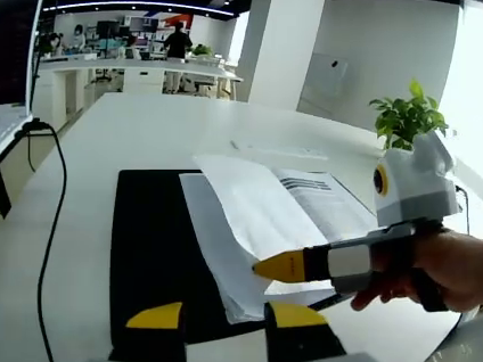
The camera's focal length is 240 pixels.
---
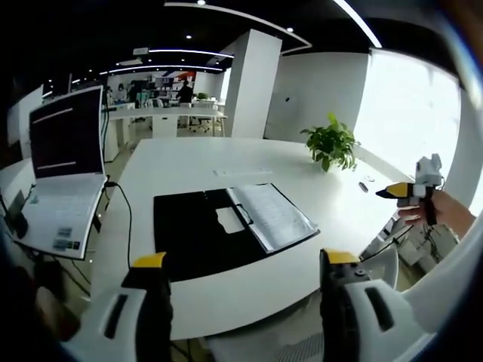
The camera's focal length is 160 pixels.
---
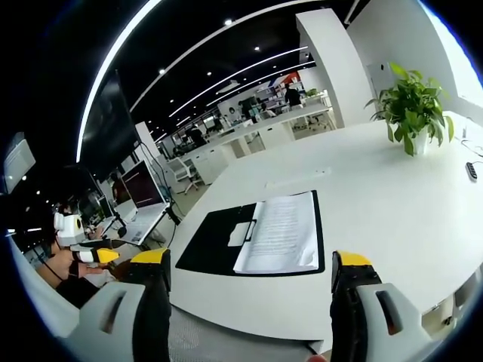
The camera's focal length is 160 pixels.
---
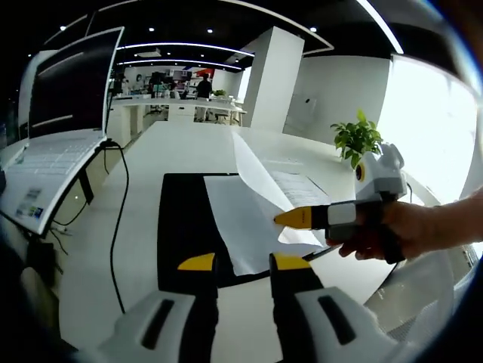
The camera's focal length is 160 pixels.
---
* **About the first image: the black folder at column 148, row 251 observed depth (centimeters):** 26
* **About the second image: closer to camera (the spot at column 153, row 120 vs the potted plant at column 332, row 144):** potted plant at column 332, row 144
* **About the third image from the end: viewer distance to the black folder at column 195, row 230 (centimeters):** 41
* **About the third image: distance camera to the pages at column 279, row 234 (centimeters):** 43
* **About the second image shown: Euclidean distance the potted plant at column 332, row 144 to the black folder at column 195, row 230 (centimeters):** 89
